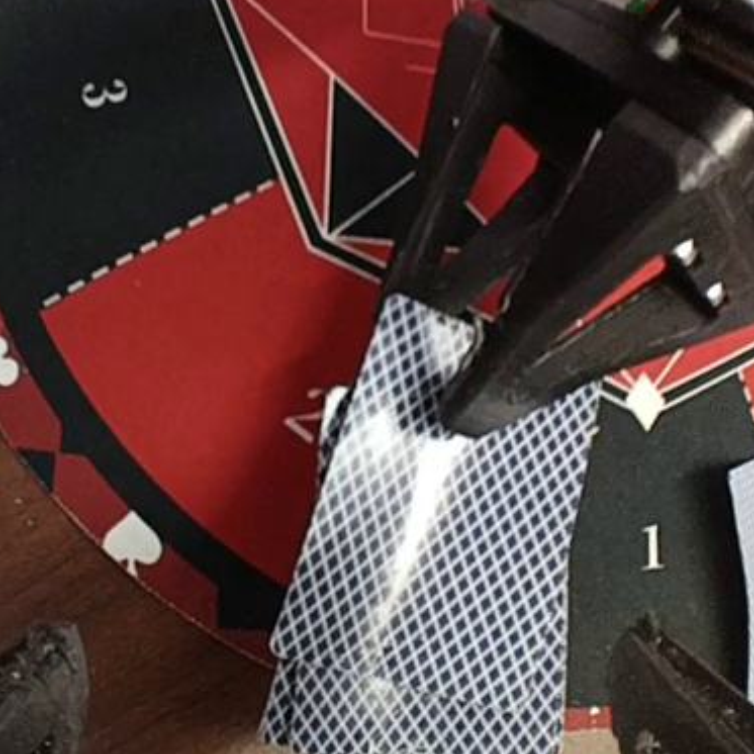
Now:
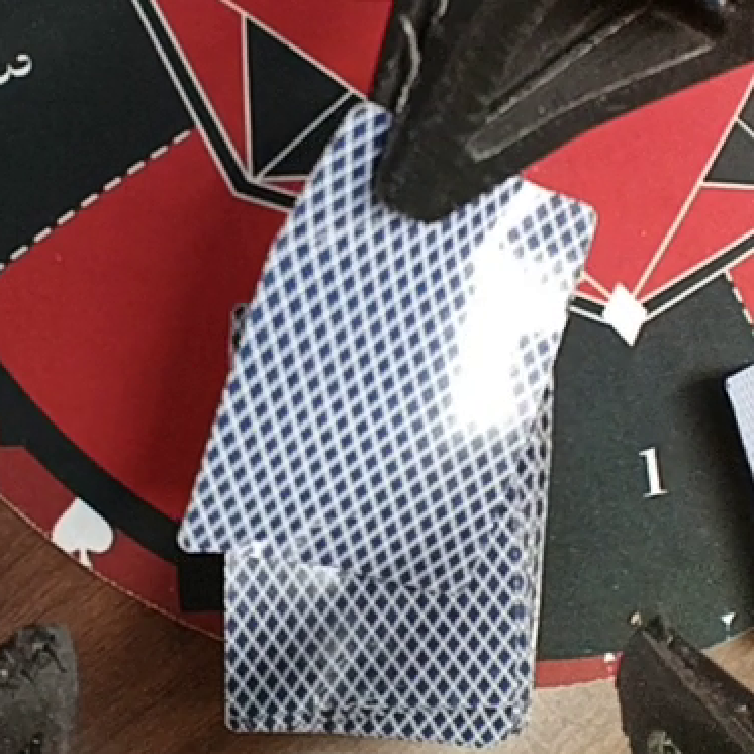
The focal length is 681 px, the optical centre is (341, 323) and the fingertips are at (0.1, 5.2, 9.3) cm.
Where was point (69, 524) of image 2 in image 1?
[121, 534]
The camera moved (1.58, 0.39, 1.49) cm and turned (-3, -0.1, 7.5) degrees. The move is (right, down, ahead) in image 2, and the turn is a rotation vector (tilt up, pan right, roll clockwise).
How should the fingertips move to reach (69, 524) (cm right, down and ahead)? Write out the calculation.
Match in image 1: (121, 534)
Lens distortion: too large to triangulate
Estimated depth ≈ 14.5 cm
Right of the camera ≈ -6.3 cm
Down from the camera ≈ 4.7 cm
From the fingertips = (right, down, depth) − fingertips = (-6.3, 4.7, 14.5) − (0.1, 5.2, 9.3) = (-6.4, -0.5, 5.2) cm
Between the fingers? no
